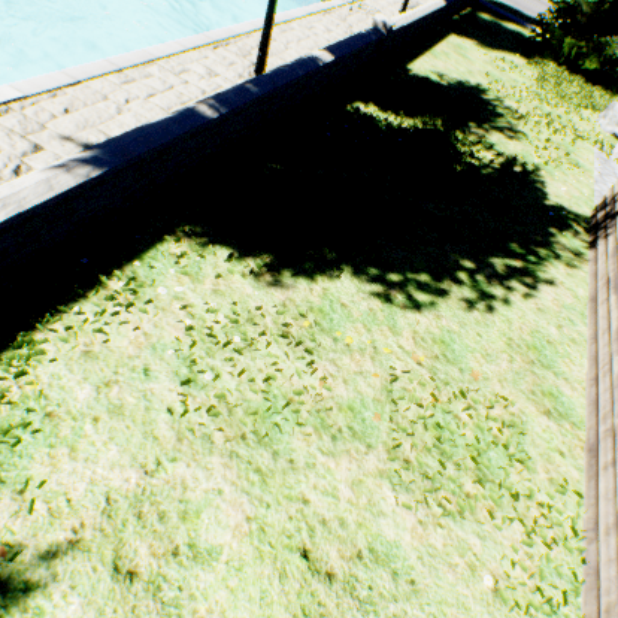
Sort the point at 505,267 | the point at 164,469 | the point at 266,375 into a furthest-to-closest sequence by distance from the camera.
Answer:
1. the point at 505,267
2. the point at 266,375
3. the point at 164,469

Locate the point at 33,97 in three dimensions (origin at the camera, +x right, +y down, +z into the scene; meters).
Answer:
(-3.58, -2.79, 6.69)

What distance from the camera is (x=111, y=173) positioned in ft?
16.3

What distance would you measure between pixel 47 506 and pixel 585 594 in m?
4.33

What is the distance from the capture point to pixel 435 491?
169 inches

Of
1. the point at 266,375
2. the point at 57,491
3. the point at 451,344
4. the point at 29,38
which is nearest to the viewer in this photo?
the point at 57,491

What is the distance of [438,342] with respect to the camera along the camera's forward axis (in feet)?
18.3

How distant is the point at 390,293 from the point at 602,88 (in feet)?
54.8

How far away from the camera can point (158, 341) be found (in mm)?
4660

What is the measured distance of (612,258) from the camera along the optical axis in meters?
6.91

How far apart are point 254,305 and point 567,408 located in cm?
386

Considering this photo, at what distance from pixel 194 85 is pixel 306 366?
5.70 meters

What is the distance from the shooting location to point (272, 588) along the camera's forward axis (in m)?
3.51

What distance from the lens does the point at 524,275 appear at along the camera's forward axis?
7042 mm

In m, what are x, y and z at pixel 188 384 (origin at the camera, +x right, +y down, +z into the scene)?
(-1.03, 0.66, 4.37)

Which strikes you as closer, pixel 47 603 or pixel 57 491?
pixel 47 603

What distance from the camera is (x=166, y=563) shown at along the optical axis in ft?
11.4

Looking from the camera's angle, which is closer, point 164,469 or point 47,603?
point 47,603

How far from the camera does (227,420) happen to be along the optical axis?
429cm

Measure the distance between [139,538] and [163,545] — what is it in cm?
17

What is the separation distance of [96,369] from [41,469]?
898mm

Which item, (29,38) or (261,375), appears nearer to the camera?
(261,375)

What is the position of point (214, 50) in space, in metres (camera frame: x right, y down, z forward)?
(-1.75, -4.95, 9.28)
